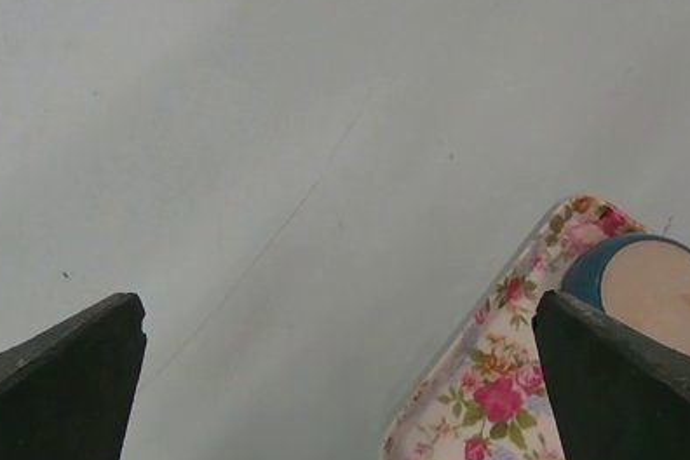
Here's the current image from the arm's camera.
The correct sideways move for the gripper to avoid the floral tray at <473, 457> is to the left.
Left/right direction to push the blue mug at <640, 277> to the floral tray at <473, 457>: left.
In this shot, the vertical image direction of the blue mug at <640, 277> with respect to the floral tray at <473, 457> is up.
